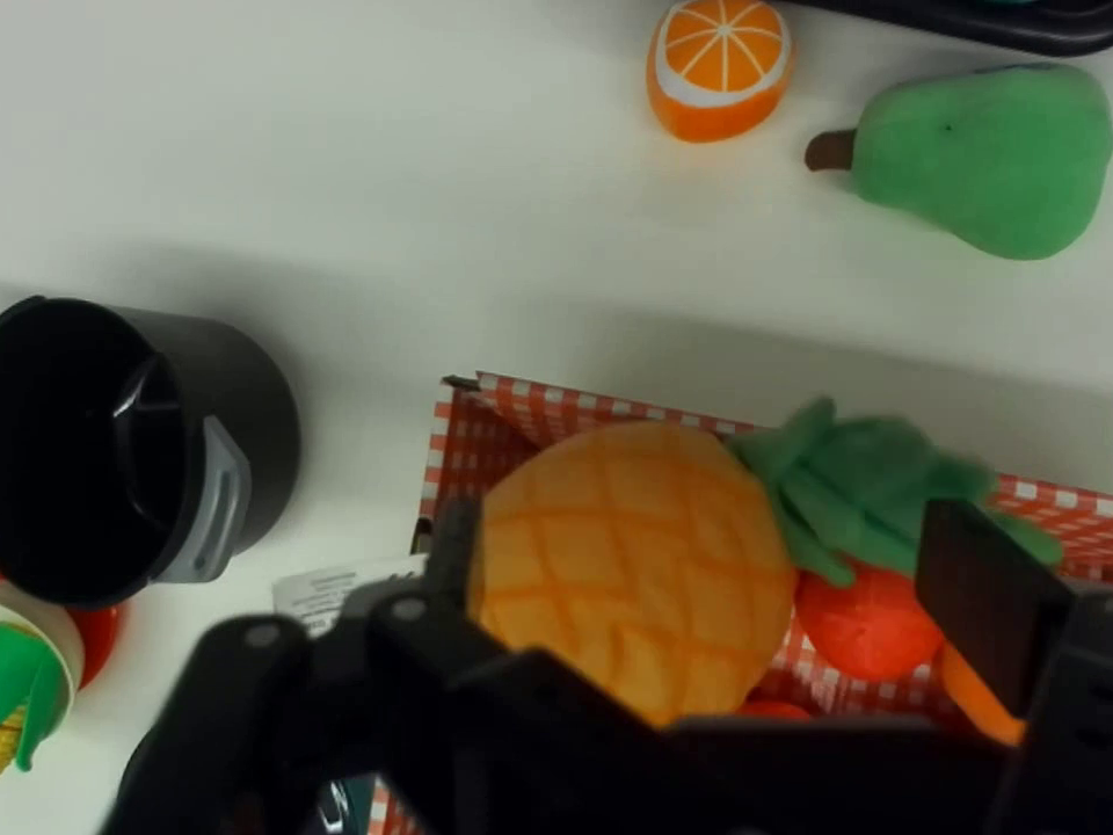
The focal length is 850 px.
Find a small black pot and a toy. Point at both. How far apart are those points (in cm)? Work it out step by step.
Small black pot: at (121, 413), depth: about 38.9 cm
Toy: at (976, 149), depth: about 28.6 cm
Gap in the image plane: about 34.9 cm
Depth gap = 38.9 - 28.6 = 10.3 cm
Total distance = sqrt(gap in the image plane^2 + depth gap^2) = sqrt(34.9^2 + 10.3^2) = 36.4 cm
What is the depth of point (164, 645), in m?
0.41
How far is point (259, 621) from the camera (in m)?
0.11
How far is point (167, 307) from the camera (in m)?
0.40
